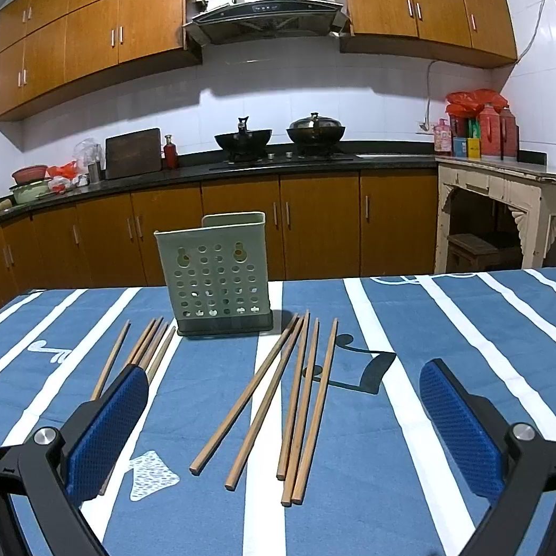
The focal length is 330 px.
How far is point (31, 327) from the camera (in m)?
0.43
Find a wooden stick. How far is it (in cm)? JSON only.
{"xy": [245, 396], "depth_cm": 29.6}
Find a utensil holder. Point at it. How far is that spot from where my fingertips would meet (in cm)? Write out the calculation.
Where the fingertips would meet: at (287, 361), depth ≈ 12.9 cm
Utensil holder: at (216, 265), depth ≈ 37.9 cm
Ahead = object depth - fingertip depth = 37.9 - 12.9 = 25.0 cm
Right of the fingertips ≈ -8.2 cm
Down from the fingertips ≈ -4.3 cm
Straight-line distance = sqrt(ahead^2 + right^2 + down^2) = sqrt(25.0^2 + (-8.2)^2 + (-4.3)^2) = 26.7 cm
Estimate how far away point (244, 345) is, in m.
0.39
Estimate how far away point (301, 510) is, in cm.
18.3
